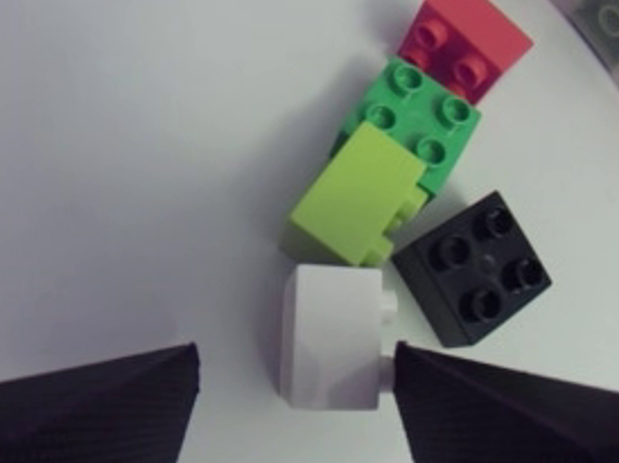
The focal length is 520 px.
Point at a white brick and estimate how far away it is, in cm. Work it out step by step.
Position in the image: (335, 333)
Edge pixels: (331, 409), (341, 267)
Size in pixels = sqrt((341 - 331)^2 + (409 - 267)^2) = 142 px
Actual size ≈ 3.2 cm
Depth = focal length * actual size / size in pixels = 520 * 3.2 / 142 = 11.7 cm
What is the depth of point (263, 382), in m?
0.134
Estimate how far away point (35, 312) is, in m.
0.131
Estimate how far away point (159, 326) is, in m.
0.134
